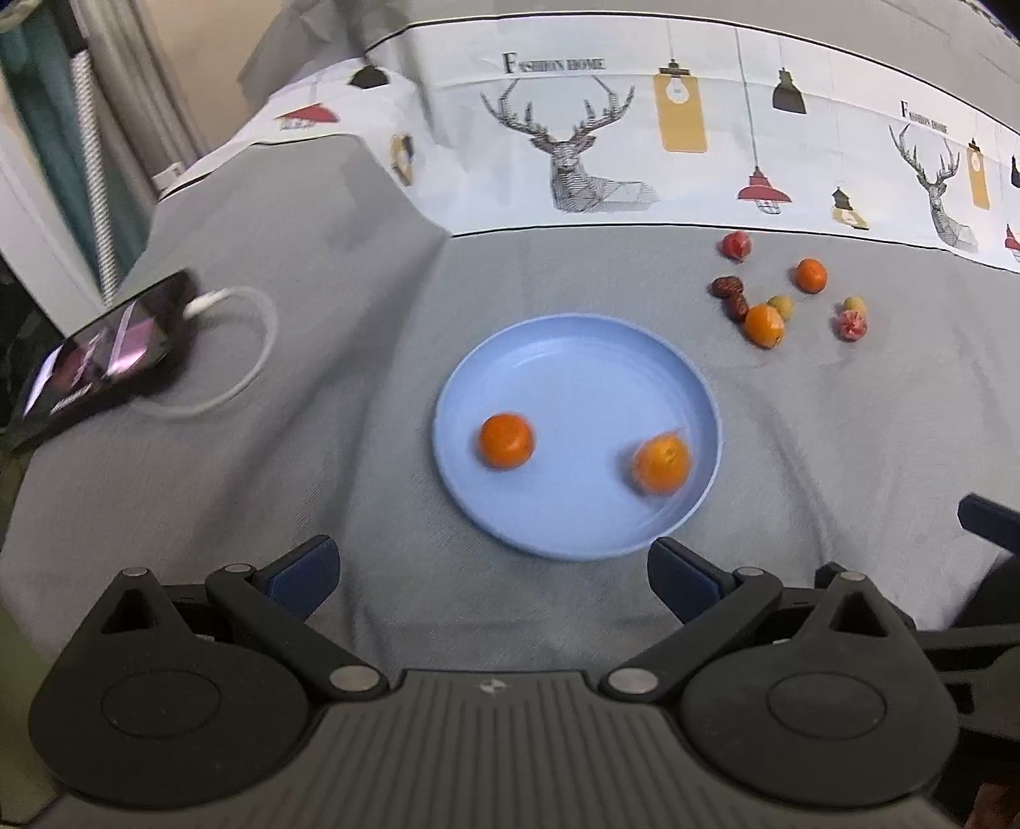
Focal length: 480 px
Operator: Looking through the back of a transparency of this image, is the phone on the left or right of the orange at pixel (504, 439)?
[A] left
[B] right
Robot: B
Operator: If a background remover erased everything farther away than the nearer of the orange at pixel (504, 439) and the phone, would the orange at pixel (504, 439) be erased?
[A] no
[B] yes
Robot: B
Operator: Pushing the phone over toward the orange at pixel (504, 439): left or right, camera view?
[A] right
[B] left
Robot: A
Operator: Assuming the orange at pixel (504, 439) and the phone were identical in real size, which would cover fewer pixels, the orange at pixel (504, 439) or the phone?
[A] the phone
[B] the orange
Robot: B
